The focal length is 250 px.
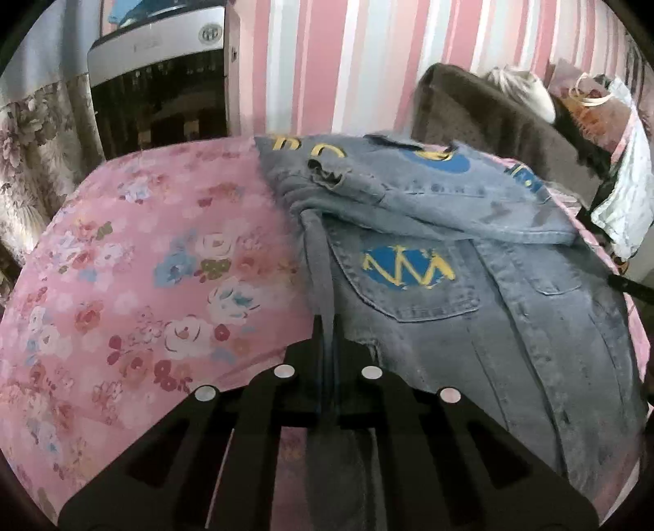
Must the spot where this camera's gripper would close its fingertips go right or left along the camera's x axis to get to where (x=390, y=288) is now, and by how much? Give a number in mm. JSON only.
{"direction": "right", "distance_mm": 48}

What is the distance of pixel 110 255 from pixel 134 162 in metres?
0.240

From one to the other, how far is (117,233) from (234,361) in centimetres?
20.2

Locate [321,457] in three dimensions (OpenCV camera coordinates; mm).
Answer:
(-3, 105, 106)

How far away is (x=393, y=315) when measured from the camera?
0.547ft

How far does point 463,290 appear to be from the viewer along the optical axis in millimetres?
188

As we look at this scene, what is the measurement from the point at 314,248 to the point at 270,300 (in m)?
0.048

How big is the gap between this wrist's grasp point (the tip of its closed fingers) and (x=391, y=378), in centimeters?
6.2

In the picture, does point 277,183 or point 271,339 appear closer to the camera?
point 271,339

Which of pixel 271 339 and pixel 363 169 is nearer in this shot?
pixel 271 339

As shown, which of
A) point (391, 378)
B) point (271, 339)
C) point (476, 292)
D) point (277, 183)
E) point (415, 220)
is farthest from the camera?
point (277, 183)

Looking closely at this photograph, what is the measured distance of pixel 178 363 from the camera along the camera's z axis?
5.17 inches

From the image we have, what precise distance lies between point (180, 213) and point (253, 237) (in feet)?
0.311

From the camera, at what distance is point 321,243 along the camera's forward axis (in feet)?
0.564

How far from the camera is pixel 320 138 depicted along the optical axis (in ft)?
1.020

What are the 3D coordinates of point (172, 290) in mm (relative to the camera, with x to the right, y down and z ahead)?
(-118, 22, 167)

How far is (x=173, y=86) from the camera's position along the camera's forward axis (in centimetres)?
37.5

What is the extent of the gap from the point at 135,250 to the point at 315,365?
21.3 cm

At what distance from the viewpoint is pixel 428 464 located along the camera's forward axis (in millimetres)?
40

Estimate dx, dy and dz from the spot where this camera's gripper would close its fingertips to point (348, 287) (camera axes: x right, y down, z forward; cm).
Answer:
(1.6, -1.7, 4.7)

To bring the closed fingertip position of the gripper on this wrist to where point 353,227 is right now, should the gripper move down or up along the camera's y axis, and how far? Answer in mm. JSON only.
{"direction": "up", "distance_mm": 65}

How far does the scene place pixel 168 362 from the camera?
131 mm

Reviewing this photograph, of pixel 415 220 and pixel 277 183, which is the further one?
pixel 277 183

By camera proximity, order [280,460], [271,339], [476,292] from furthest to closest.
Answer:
[476,292]
[271,339]
[280,460]

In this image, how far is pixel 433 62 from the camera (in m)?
0.656

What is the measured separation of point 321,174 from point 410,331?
160 mm

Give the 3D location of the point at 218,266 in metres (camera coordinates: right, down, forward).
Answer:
(-0.086, 0.004, 0.188)
